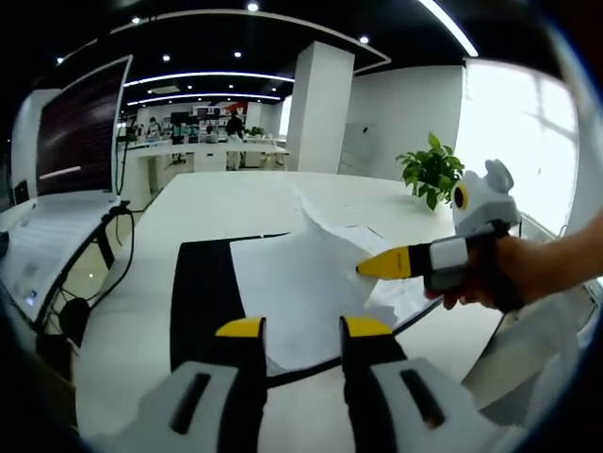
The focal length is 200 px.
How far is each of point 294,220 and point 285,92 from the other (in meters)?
6.985

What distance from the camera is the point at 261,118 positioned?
20.322ft

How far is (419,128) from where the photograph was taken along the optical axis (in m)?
2.270

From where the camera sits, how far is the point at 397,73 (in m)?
2.399

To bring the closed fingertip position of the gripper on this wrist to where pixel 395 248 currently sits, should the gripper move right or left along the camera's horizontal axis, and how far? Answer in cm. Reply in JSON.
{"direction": "right", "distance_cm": 7.3}

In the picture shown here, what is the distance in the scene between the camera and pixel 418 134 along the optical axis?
7.547 feet

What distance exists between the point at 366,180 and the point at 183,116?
17.135 ft

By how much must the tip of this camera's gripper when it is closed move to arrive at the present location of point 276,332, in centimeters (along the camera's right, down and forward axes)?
(-3.9, 7.8, 11.2)

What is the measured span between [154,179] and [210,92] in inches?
173.85

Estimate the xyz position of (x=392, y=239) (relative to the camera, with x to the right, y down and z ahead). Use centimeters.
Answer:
(24.7, 3.5, 51.4)

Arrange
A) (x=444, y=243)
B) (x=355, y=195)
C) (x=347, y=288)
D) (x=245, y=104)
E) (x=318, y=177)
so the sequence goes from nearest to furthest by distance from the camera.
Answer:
(x=444, y=243)
(x=347, y=288)
(x=355, y=195)
(x=318, y=177)
(x=245, y=104)

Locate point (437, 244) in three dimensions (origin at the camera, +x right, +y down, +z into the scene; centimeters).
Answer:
(10.8, 1.5, 13.3)

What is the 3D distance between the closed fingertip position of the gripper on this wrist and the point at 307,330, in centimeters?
14.3

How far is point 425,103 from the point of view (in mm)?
2090

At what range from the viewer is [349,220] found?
1.952ft

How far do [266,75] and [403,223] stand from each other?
5.176 metres

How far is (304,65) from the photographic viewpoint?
2388 millimetres

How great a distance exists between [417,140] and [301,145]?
1.747 meters

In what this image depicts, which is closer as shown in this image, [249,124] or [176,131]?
[176,131]

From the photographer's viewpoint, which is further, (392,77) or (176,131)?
(176,131)

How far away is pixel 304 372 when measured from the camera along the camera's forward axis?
7.25 inches

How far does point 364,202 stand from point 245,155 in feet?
14.557

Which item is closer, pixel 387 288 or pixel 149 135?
pixel 387 288

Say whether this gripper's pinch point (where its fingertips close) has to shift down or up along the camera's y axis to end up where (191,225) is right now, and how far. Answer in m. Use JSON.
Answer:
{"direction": "up", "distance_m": 0.062}

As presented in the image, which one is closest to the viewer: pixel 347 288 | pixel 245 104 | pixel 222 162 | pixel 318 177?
pixel 347 288

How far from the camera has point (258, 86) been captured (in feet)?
17.610

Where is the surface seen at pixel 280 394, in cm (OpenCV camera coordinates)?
(-2.5, 17.9, 15.5)
